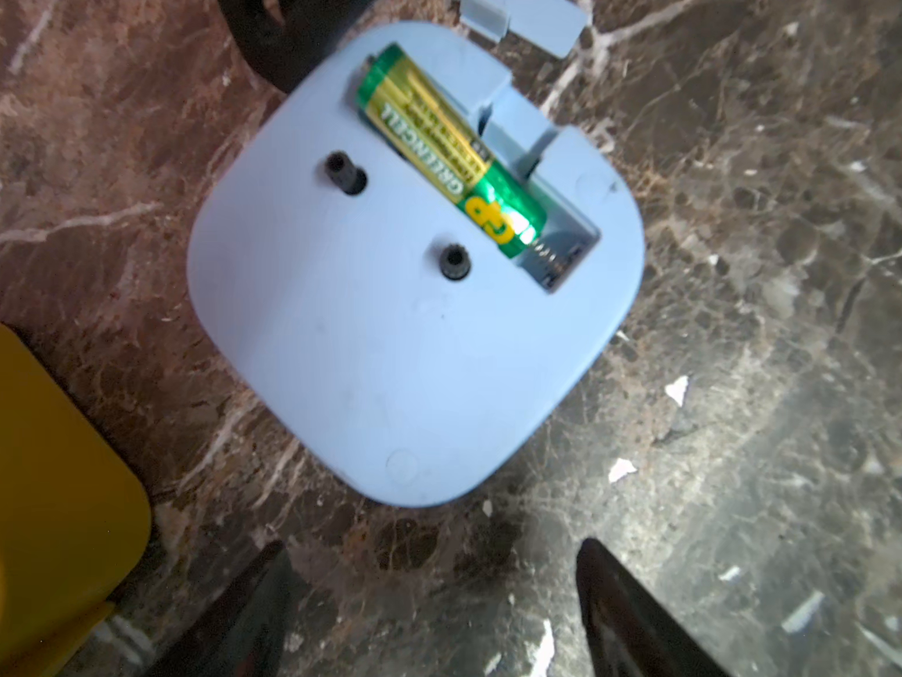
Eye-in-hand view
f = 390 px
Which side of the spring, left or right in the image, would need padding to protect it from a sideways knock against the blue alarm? Left
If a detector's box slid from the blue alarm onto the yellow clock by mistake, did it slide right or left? Left
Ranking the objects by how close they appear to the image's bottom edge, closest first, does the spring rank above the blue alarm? No
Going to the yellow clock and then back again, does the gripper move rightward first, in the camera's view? No
